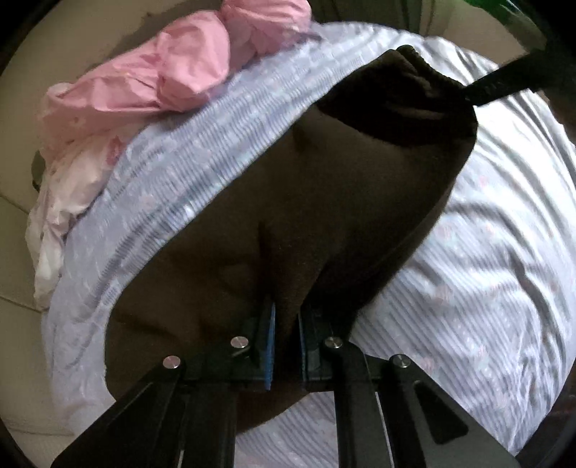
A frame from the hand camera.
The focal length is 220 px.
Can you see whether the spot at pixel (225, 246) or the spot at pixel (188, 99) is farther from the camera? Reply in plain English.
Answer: My answer is the spot at pixel (188, 99).
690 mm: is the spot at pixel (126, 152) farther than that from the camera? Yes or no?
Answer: No.
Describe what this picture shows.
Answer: A dark brown garment that looks like a pair of pants is spread over light patterned bedding, with black gripper fingers in the foreground and a bunched pink cloth in the upper left.
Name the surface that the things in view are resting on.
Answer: They are resting on a bed-like surface covered with a light, patterned sheet.
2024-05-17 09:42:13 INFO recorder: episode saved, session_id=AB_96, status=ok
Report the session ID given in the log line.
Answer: The session ID is AB_96.
